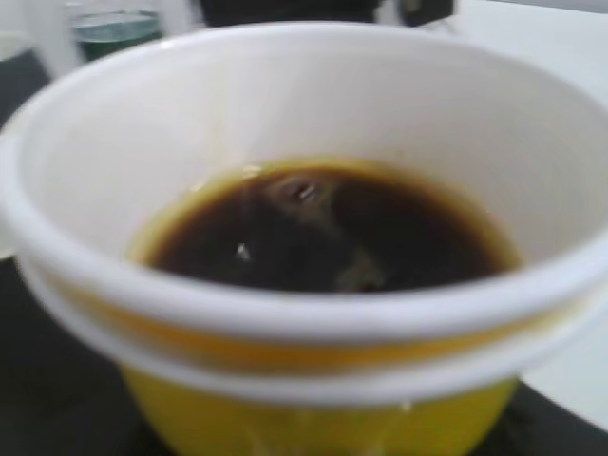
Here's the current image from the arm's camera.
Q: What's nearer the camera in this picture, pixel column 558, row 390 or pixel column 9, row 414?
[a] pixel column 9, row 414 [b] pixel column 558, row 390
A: a
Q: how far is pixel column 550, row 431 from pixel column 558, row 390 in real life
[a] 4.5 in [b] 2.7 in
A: a
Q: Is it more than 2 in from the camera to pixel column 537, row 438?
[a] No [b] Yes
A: b
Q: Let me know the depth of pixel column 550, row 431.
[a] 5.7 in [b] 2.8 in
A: b
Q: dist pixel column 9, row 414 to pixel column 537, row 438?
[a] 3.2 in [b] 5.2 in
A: b
